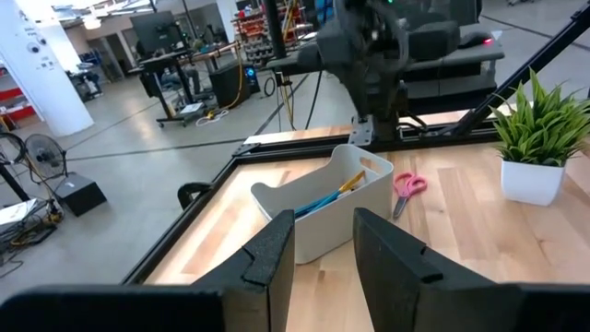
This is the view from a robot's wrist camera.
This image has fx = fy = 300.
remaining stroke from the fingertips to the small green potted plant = 10.3 inches.
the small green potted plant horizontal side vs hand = Right.
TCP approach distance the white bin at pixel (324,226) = 9.8 inches.
